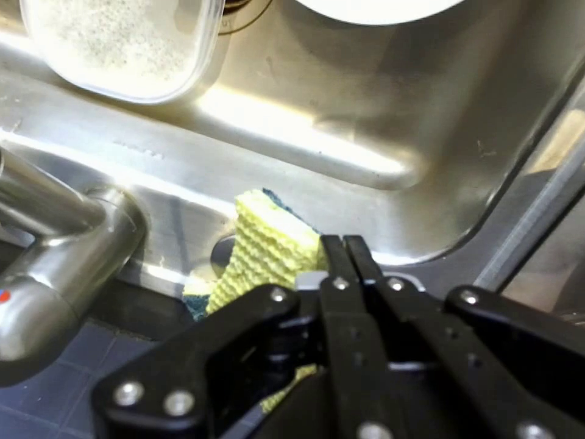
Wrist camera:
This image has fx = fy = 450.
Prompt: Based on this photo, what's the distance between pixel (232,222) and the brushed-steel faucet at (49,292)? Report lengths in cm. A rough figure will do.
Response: 13 cm.

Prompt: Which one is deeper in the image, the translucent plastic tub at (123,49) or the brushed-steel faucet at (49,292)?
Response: The translucent plastic tub.

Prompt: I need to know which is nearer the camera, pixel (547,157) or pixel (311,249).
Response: Pixel (311,249).

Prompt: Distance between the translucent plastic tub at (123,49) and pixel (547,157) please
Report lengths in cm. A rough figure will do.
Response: 30 cm.

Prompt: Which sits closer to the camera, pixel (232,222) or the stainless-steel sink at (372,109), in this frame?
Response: Pixel (232,222).

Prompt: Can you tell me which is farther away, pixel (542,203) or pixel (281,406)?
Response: Pixel (542,203).

